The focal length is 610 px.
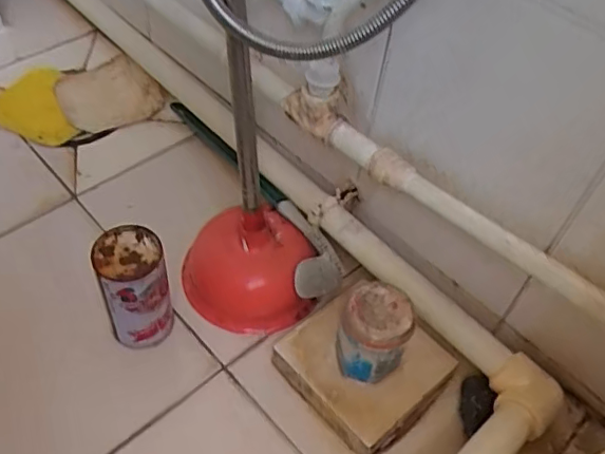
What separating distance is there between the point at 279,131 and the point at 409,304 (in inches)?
13.01

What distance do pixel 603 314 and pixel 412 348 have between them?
0.192 meters

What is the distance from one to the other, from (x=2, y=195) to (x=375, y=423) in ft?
1.796

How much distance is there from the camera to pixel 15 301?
2.253 ft

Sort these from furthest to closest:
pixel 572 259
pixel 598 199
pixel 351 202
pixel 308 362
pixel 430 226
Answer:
pixel 430 226, pixel 351 202, pixel 308 362, pixel 572 259, pixel 598 199

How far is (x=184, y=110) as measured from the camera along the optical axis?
2.738 ft

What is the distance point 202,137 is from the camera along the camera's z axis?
0.831 meters

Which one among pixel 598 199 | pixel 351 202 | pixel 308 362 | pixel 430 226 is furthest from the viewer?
pixel 430 226

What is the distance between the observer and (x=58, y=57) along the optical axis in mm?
928

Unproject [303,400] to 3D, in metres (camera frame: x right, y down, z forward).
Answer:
(0.001, 0.169, 0.594)

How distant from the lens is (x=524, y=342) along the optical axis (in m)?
0.605

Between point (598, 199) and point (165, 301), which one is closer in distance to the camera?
point (598, 199)

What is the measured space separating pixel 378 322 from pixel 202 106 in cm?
51.1

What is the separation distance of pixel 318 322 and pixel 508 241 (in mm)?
204

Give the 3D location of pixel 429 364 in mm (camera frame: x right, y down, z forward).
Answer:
(124, 136, 609)

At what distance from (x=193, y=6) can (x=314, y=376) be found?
39.5 centimetres

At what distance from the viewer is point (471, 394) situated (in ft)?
1.964

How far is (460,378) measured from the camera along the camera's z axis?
0.616m

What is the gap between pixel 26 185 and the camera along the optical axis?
0.770 metres

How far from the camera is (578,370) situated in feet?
1.998

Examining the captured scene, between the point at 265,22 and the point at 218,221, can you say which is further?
the point at 218,221

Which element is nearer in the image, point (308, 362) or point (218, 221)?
point (308, 362)

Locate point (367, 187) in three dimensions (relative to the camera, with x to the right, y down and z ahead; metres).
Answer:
(0.071, -0.043, 0.673)
